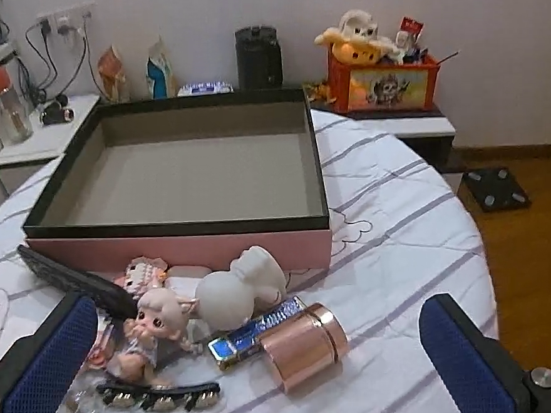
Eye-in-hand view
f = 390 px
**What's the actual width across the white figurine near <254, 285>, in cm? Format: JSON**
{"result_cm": 3.7}

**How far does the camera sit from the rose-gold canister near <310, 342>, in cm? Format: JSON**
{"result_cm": 23.6}

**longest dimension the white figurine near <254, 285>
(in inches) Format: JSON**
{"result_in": 2.8}

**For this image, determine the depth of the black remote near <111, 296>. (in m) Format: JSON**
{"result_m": 0.270}

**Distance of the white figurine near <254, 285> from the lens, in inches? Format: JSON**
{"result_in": 10.9}

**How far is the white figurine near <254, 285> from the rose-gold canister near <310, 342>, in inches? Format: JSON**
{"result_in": 2.5}

